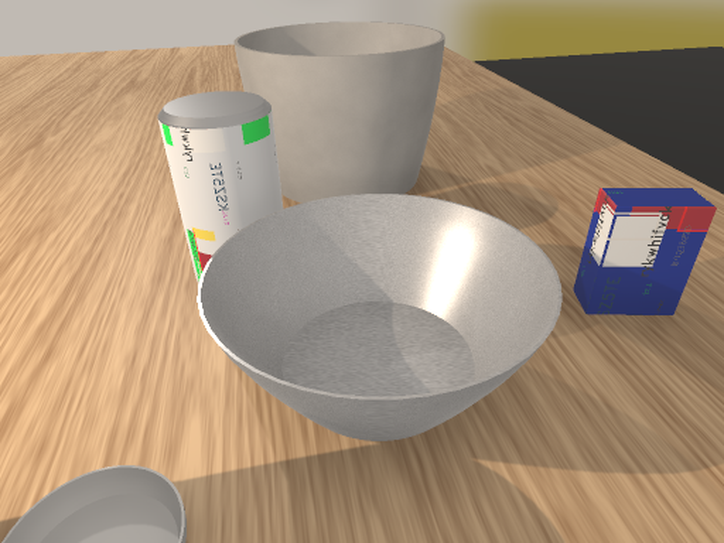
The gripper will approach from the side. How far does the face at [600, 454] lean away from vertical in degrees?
90

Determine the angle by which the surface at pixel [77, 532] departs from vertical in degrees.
90

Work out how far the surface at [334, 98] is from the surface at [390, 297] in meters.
0.167

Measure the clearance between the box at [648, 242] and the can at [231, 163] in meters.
0.196

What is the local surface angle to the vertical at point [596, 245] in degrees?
0

